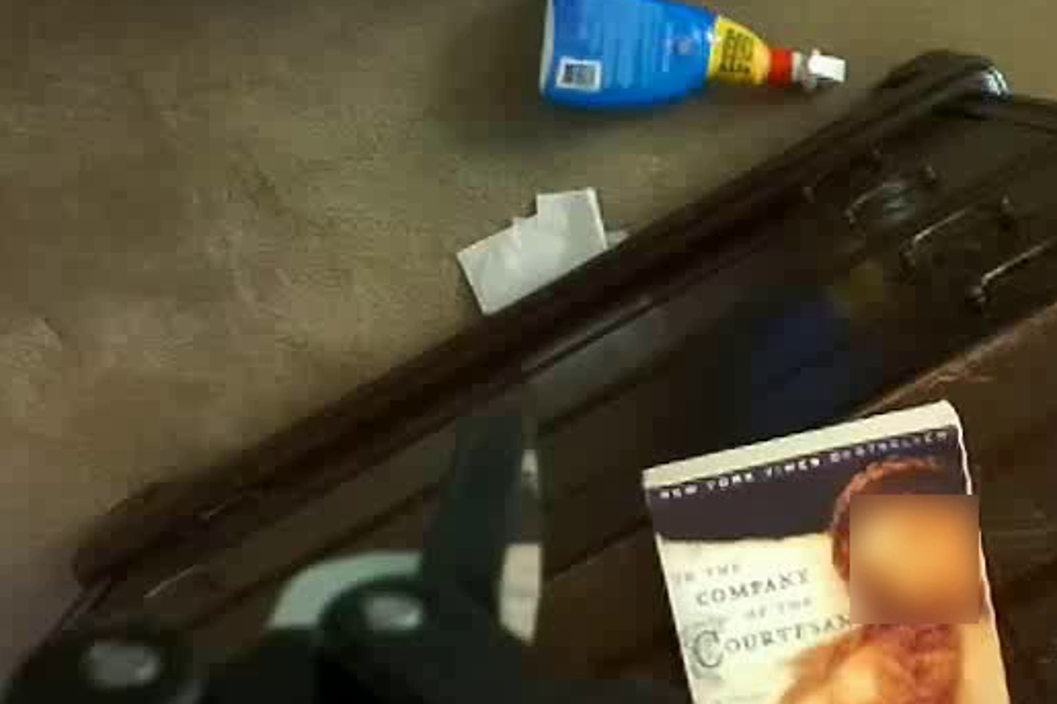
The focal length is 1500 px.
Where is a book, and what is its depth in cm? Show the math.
Pixel: (811, 522)
Opposite edges: (682, 656), (989, 587)
Size in the image = √((989 - 682)² + (656 - 587)²) = 315 px
Actual size ≈ 13.2 cm
Distance from the camera = focal length · actual size / size in the image = 1500 · 13.2 / 315 = 62.9 cm
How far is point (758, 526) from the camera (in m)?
0.622
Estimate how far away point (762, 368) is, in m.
0.810
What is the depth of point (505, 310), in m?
1.372
